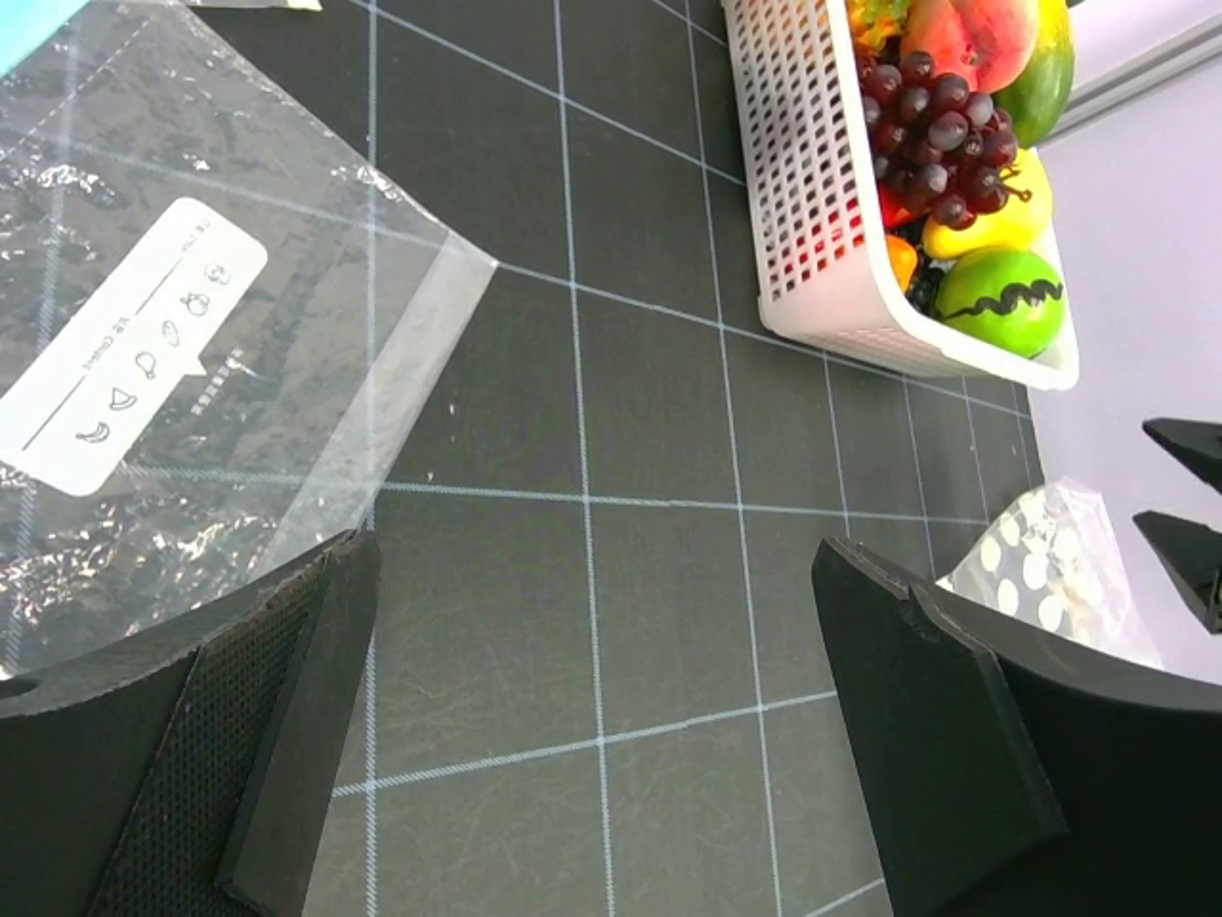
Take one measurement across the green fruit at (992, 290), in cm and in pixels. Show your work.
Real span ≈ 7.7 cm
Endpoints: (948, 273), (1061, 318)
Apparent span = √((1061 - 948)² + (318 - 273)²) = 122 px
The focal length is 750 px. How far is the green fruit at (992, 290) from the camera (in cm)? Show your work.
Depth = focal length · real span / apparent span = 750 · 7.7 / 122 = 47.3 cm
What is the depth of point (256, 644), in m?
0.097
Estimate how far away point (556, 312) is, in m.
0.361
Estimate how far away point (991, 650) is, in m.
0.086
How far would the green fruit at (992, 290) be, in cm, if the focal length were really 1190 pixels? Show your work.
Depth = focal length · real span / apparent span = 1190 · 7.7 / 122 = 75.1 cm
